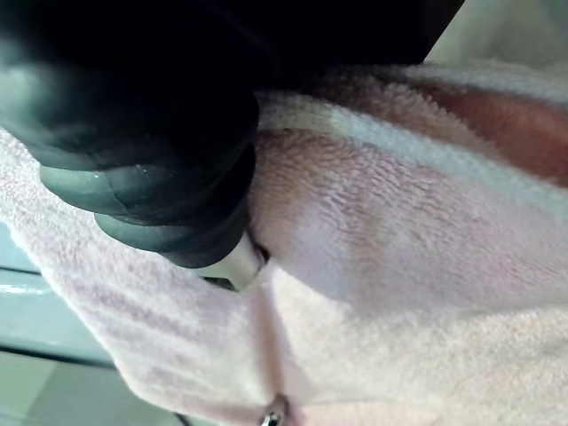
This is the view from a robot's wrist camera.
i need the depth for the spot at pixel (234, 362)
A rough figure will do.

163 millimetres

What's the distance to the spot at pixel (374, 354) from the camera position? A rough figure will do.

142 millimetres

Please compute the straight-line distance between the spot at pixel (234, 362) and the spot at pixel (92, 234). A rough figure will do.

109 millimetres

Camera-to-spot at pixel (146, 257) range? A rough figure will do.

109 millimetres

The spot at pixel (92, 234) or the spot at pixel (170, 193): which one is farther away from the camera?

The spot at pixel (92, 234)

